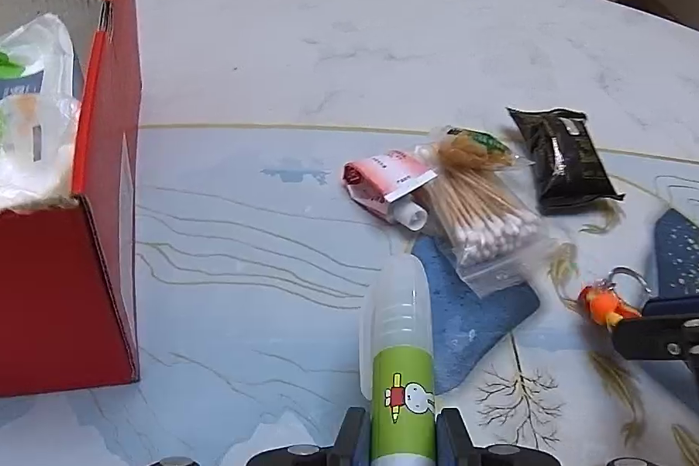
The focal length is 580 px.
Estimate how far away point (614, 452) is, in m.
0.247
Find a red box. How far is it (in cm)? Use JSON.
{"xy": [9, 303], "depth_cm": 15.7}
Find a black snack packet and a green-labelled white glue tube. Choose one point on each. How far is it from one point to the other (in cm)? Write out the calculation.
Black snack packet: at (569, 174), depth ≈ 33.2 cm
Green-labelled white glue tube: at (397, 328), depth ≈ 16.6 cm
Gap in the image plane ≈ 12.8 cm
Depth gap = 33.2 - 16.6 = 16.6 cm
Straight-line distance = √(gap in the image plane² + depth gap²) = √(12.8² + 16.6²) = 21.0 cm
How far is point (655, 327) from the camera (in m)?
0.220
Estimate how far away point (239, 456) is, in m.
0.213
